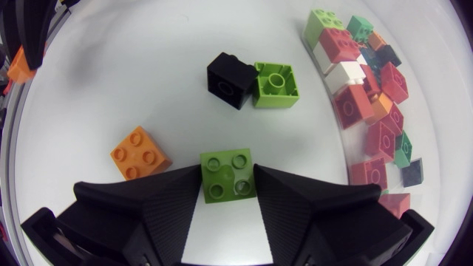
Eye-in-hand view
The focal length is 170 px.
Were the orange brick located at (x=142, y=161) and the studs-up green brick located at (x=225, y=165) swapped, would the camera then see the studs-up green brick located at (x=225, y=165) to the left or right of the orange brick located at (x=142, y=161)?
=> Left.
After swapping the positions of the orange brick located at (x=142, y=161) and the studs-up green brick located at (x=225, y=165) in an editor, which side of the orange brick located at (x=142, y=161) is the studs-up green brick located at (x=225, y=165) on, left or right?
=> Left.
